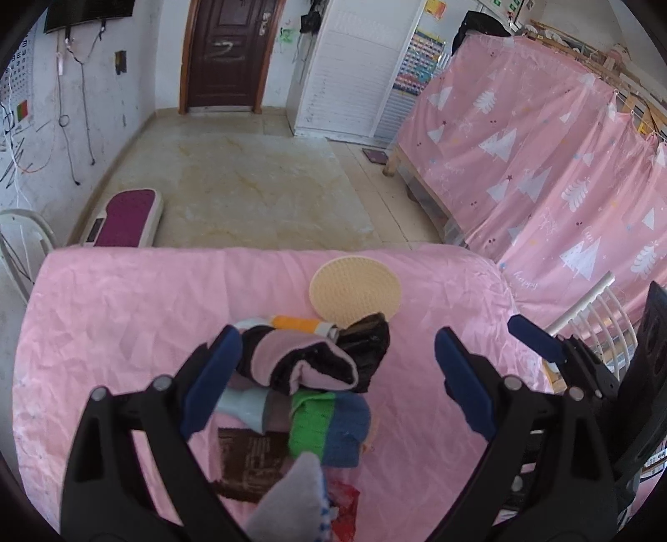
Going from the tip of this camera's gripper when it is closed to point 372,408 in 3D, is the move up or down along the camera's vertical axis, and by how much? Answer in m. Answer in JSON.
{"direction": "down", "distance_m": 0.073}

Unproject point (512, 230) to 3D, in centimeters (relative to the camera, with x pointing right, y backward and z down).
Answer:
(88.2, -106.4, -16.8)

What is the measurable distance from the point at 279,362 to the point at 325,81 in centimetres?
227.1

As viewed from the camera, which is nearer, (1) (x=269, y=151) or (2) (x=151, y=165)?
(2) (x=151, y=165)

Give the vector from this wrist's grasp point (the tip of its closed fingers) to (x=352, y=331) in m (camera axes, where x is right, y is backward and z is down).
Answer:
(0.010, -0.025, 0.007)

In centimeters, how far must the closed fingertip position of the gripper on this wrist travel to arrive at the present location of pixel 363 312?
8.2

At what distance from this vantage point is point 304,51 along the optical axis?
5.521 feet

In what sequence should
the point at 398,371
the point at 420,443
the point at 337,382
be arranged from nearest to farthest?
the point at 337,382
the point at 420,443
the point at 398,371

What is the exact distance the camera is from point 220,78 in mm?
1861

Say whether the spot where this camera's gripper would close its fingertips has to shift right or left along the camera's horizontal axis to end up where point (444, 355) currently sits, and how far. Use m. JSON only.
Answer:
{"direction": "right", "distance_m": 0.046}

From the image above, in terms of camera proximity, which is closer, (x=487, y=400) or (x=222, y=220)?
(x=487, y=400)

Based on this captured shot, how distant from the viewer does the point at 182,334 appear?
16.2 centimetres

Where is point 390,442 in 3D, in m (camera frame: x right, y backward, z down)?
(0.039, -0.153, 0.131)

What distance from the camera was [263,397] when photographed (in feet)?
0.43

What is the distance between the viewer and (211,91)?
6.351ft

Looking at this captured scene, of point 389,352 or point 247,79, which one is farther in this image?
point 247,79

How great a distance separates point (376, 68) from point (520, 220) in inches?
67.78

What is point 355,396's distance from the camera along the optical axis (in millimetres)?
143

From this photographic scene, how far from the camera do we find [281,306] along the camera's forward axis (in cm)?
20.4

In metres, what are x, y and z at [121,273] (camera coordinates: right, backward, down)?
(-0.191, -0.169, 0.008)

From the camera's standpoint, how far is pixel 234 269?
21.1 centimetres

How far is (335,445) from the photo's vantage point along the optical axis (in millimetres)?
119

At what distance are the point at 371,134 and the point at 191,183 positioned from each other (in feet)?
5.70

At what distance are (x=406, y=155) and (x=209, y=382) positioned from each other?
6.363 ft

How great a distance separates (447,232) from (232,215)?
49.01 inches

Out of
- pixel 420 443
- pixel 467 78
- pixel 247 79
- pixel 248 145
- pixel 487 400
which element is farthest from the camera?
pixel 247 79

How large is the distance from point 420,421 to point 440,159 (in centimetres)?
164.4
